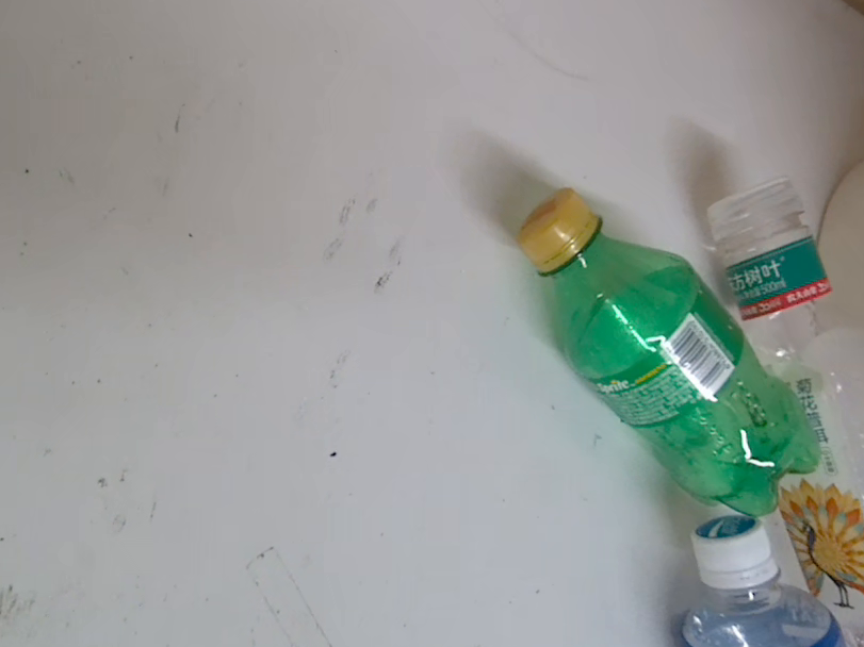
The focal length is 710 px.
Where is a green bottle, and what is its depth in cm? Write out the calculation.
Pixel: (652, 343)
Endpoints: (535, 210), (778, 478)
Span in the image = √((778 − 535)² + (478 − 210)²) = 362 px
True span ≈ 15.1 cm
Distance = focal length × true span ÷ span in the image = 710 × 15.1 ÷ 362 = 29.6 cm
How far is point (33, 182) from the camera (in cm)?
23.9
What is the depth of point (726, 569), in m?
0.31
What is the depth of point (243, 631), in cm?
25.1
